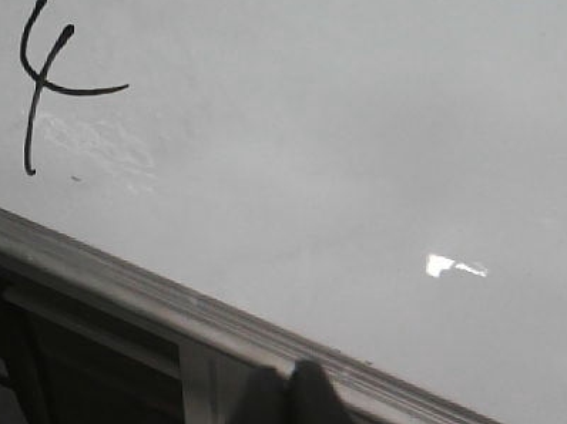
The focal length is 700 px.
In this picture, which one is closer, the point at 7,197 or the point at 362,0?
the point at 362,0

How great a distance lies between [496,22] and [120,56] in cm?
16.2

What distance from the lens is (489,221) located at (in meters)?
0.265

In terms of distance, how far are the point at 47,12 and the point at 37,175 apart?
0.249ft

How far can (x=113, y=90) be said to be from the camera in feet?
1.043

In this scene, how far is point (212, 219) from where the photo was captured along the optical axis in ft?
0.991

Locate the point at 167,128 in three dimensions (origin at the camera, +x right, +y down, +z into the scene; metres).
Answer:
(-0.051, -0.037, 0.309)

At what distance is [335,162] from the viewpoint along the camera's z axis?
28.5 centimetres

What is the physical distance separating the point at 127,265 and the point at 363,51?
0.140m

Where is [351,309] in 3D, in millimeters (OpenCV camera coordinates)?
(28, 40, 282)

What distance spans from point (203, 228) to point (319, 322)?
0.065 metres

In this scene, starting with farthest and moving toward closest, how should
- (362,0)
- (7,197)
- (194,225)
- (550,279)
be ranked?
(7,197) → (194,225) → (362,0) → (550,279)

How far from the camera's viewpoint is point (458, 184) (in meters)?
0.269

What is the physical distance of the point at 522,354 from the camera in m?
0.261

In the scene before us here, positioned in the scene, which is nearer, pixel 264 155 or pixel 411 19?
pixel 411 19

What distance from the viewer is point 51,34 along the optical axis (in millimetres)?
328

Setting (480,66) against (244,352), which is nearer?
(480,66)

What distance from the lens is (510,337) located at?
26.2 cm

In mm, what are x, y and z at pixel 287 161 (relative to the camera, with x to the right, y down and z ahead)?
(2, -21, 292)

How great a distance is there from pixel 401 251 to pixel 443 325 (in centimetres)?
3.3

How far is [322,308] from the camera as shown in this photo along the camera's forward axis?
28.6cm

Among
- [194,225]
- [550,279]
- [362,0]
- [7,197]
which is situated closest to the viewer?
[550,279]

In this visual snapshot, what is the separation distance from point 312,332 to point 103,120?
13.5 centimetres
